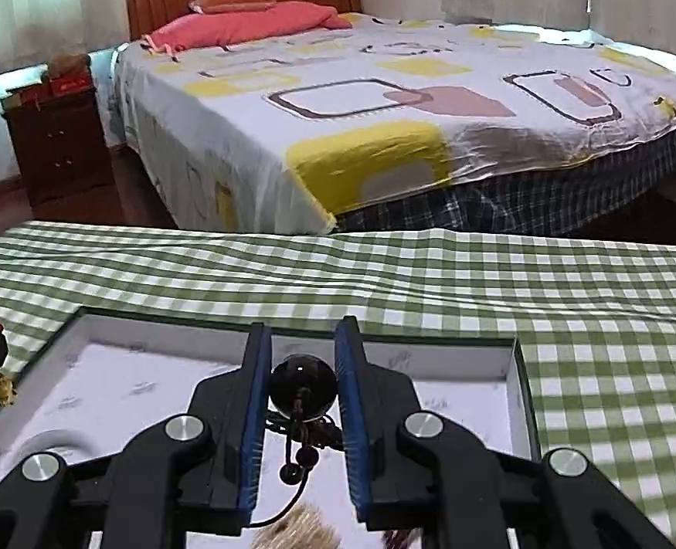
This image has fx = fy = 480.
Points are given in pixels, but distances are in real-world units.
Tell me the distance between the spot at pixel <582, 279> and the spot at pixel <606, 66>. 0.965 m
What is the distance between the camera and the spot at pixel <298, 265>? 0.450 m
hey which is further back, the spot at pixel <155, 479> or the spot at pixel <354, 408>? The spot at pixel <354, 408>
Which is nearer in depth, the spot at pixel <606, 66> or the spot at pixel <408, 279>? The spot at pixel <408, 279>
